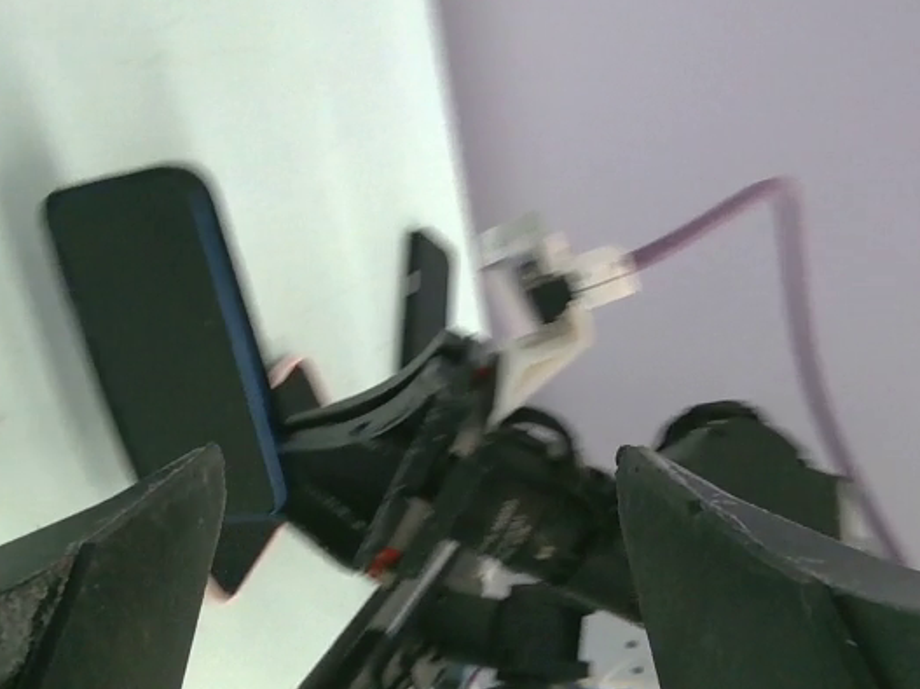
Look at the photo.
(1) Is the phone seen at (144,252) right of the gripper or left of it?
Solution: For the phone seen at (144,252), it's left.
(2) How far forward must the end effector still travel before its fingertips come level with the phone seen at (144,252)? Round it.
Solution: 12 centimetres.
